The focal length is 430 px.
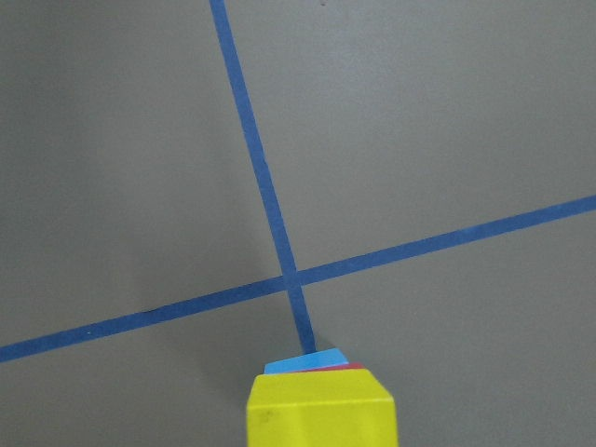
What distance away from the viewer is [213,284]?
0.287 metres

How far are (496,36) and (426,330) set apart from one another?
0.708ft

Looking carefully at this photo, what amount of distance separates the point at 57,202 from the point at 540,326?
1.102ft

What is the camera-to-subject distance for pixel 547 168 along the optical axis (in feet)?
0.992

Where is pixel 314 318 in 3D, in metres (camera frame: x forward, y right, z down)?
(0.287, 0.011, 0.062)

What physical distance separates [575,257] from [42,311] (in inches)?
14.18

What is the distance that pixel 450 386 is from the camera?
0.285m

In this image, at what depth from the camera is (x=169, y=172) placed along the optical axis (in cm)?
29.5

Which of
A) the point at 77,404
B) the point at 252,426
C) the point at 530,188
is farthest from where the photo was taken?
the point at 530,188

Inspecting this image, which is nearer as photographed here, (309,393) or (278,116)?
(309,393)

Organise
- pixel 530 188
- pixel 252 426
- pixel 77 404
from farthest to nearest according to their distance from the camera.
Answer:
1. pixel 530 188
2. pixel 77 404
3. pixel 252 426

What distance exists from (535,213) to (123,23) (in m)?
0.318

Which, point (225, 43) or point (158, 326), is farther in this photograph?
point (225, 43)

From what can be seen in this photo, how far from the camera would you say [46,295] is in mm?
283

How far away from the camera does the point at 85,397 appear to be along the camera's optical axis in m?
0.278

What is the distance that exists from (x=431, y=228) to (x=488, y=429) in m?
0.137

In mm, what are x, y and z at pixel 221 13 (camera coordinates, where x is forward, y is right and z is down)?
(308, -55, -151)

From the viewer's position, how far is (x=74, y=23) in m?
0.304

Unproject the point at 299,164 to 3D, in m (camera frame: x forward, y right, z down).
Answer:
(0.298, 0.001, -0.042)

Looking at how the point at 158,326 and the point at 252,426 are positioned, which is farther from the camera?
the point at 158,326

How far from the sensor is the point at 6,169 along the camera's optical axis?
0.958 feet

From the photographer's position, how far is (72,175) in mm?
293
